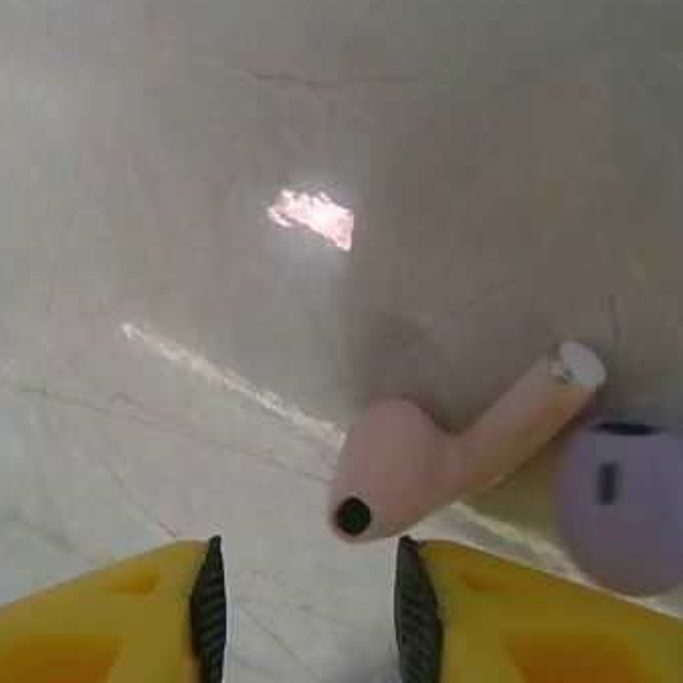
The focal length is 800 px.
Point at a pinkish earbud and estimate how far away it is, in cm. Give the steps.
Pixel: (401, 469)
Edge pixels: (329, 498), (599, 360)
Size in the image = sqrt((599 - 329)**2 + (498 - 360)**2) = 303 px
Actual size ~ 3.1 cm
Distance from the camera = focal length * actual size / size in the image = 800 * 3.1 / 303 = 8.2 cm
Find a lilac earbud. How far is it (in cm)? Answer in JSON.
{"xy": [643, 522], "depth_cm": 7.6}
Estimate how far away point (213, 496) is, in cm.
11.7
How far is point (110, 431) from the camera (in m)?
0.122
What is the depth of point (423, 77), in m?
0.072
